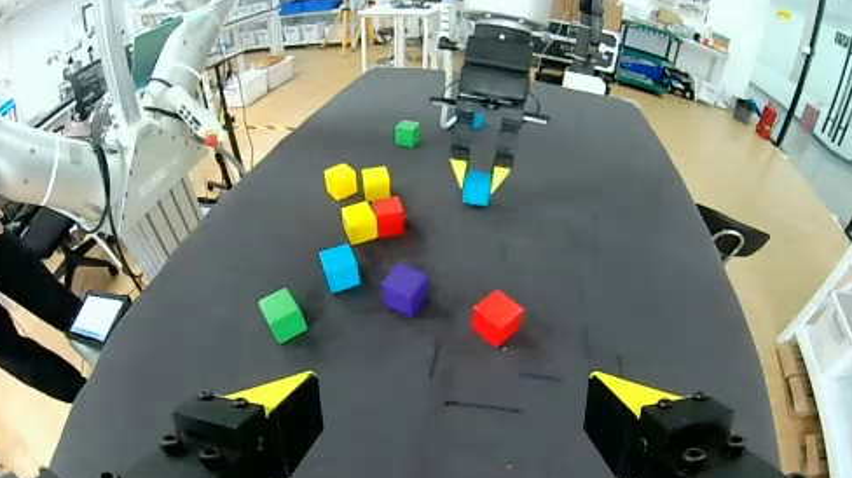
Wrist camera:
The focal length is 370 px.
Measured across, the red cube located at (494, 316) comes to 4.2 cm.
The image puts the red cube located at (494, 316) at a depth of 29.1 cm.
